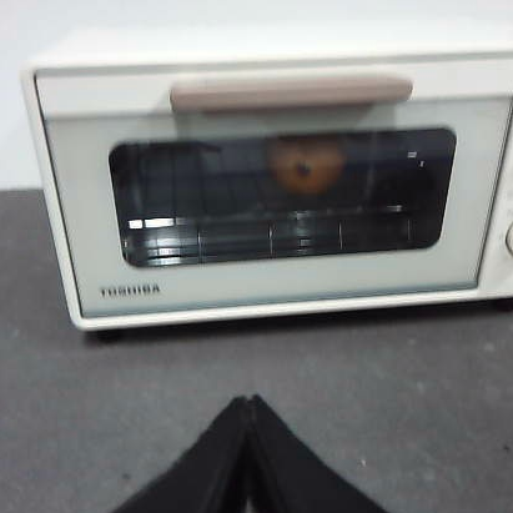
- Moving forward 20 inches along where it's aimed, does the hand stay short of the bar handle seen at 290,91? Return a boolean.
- False
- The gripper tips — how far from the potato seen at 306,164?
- About 10.6 inches.
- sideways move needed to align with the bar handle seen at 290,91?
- Right 0.9 inches.
